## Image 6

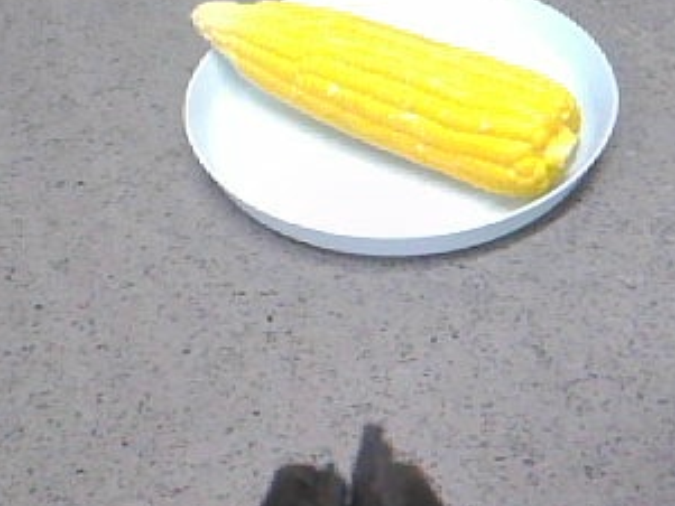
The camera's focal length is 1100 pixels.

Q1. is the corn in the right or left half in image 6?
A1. right

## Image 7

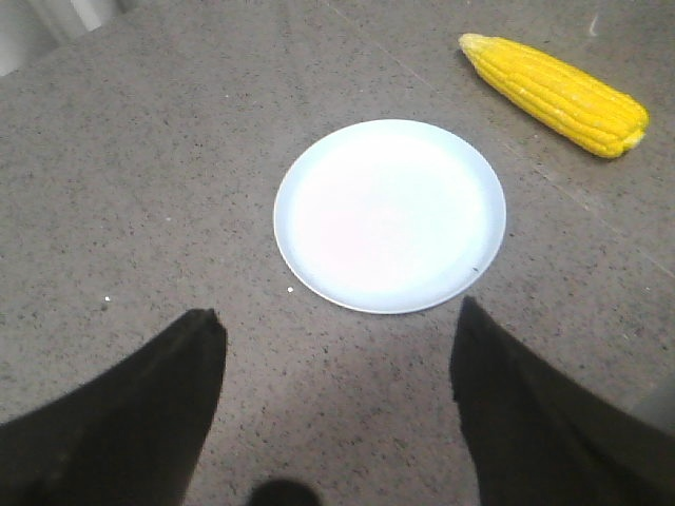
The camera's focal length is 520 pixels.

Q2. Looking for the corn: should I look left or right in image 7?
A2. right

